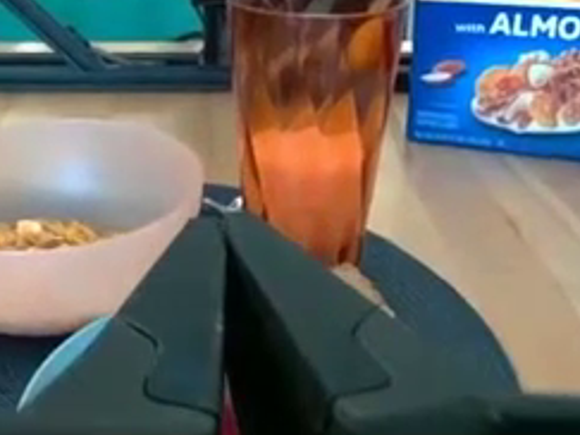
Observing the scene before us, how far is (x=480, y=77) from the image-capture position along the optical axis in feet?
2.050

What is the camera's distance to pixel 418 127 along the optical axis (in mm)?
653

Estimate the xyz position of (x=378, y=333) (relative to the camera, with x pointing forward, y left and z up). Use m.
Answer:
(0.076, -0.008, -0.010)

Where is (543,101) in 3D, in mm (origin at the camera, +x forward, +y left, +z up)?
(623, -185, 89)

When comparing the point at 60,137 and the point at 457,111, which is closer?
the point at 60,137

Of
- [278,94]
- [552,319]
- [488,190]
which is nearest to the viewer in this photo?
[278,94]

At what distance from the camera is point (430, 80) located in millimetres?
635

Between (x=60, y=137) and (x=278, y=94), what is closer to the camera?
(x=278, y=94)

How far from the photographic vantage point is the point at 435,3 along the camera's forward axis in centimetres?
60.9

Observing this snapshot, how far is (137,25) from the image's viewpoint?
1.955 m

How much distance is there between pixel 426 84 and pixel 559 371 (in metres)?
0.293

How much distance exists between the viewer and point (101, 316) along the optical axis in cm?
36.8

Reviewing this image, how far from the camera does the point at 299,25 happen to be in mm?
362

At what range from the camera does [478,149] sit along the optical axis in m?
0.651

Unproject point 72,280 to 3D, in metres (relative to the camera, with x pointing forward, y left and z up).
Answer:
(0.345, 0.098, -0.029)

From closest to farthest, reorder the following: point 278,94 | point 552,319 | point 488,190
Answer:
point 278,94 → point 552,319 → point 488,190

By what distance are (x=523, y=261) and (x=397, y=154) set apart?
0.546ft

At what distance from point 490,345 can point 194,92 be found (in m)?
0.434

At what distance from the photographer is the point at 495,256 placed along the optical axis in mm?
498

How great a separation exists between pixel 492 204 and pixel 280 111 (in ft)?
0.741

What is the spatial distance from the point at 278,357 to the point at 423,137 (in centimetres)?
59.3

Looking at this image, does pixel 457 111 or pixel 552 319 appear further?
pixel 457 111

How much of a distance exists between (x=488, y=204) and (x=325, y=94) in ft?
0.718
